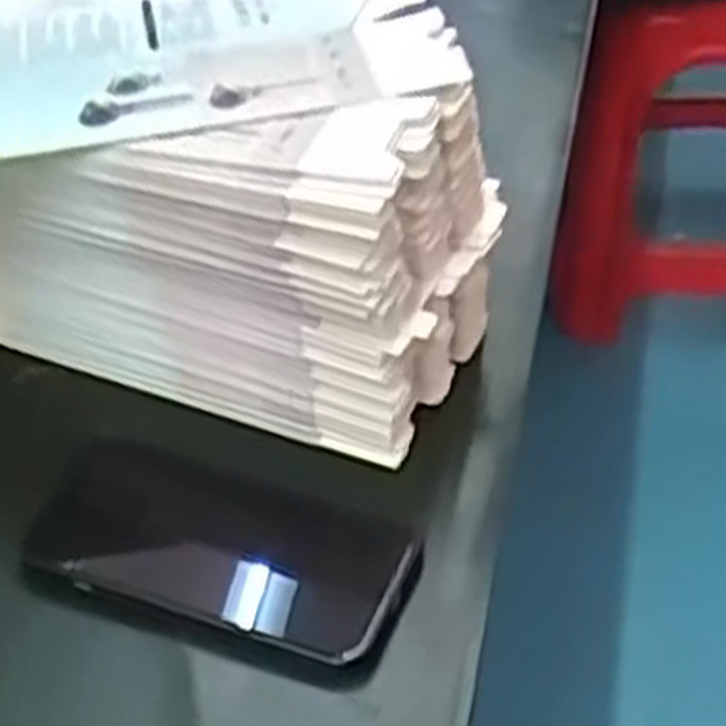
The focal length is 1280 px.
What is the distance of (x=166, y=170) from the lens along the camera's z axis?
482 mm

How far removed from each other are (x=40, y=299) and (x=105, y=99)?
10.8 centimetres

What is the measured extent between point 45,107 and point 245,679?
0.764 ft

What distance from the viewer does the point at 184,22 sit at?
1.802 feet

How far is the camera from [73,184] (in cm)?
51.2

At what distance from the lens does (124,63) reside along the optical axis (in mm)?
525

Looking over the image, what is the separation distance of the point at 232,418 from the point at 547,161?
9.66 inches

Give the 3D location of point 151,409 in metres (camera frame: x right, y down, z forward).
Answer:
(-0.096, 0.021, 0.581)

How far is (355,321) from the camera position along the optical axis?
49.0 centimetres

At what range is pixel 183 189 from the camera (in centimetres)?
48.3

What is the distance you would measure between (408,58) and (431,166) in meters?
0.049

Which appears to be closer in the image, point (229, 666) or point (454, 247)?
point (229, 666)

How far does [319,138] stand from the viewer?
0.477 metres

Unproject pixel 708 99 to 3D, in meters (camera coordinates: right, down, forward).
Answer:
(0.482, -0.366, 1.809)

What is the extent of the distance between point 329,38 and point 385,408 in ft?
0.501

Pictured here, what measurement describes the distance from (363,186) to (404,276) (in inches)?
1.71

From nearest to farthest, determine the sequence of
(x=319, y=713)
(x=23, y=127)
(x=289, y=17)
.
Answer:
1. (x=319, y=713)
2. (x=23, y=127)
3. (x=289, y=17)

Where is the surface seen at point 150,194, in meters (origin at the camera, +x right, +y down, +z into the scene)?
(-0.081, -0.064, 0.494)

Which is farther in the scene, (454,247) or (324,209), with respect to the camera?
(454,247)

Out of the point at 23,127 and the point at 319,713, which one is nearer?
the point at 319,713

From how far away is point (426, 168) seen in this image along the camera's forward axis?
19.15 inches

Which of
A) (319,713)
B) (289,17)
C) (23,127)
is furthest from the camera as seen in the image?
(289,17)

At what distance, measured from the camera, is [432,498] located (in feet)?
1.731
